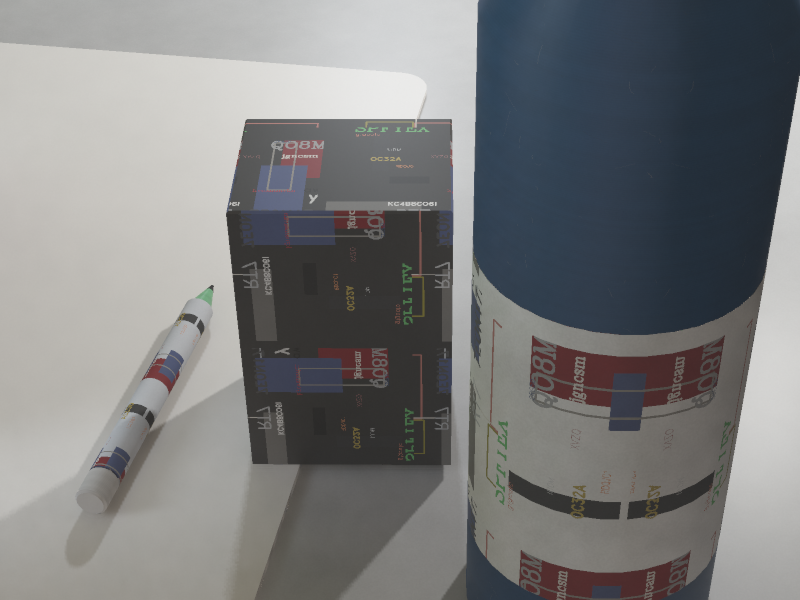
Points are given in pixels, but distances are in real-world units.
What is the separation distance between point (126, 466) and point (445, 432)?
127 millimetres

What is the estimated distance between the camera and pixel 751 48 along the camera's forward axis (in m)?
0.356

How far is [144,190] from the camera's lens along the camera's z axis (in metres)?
0.740

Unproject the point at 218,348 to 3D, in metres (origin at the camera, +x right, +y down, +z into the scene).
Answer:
(-0.081, 0.022, 0.637)

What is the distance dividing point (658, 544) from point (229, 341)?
251 mm

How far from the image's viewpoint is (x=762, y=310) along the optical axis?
658 mm

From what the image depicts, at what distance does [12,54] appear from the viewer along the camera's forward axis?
2.822ft

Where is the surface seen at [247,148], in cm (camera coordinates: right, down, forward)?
(-5.7, -5.7, 53.6)

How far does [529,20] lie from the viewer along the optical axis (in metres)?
0.364

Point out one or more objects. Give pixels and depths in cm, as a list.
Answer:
- box (345, 289): 52.3 cm

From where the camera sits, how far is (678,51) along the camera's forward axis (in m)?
0.351

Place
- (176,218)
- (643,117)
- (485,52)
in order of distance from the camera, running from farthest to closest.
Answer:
(176,218), (485,52), (643,117)

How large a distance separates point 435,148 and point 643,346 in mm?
159

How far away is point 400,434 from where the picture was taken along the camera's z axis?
0.566m

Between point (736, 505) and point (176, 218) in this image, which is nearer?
point (736, 505)

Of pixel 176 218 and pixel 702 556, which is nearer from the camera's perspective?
pixel 702 556

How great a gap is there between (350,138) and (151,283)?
0.175m

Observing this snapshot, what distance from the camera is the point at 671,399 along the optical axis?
0.416 m
